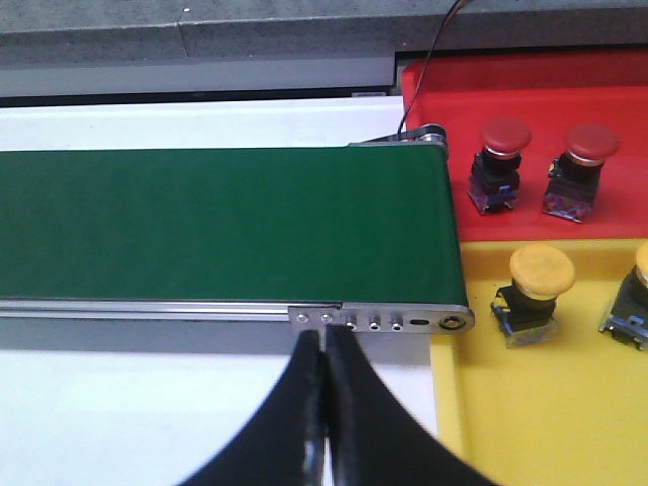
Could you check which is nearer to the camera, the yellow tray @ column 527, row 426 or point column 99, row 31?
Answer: the yellow tray @ column 527, row 426
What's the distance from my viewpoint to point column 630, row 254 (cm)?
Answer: around 36.6 centimetres
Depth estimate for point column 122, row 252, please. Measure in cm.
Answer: around 34.9 centimetres
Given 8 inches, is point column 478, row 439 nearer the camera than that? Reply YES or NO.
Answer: NO
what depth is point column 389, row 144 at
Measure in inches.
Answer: around 15.8 inches
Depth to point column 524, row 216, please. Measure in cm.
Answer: around 42.8 centimetres
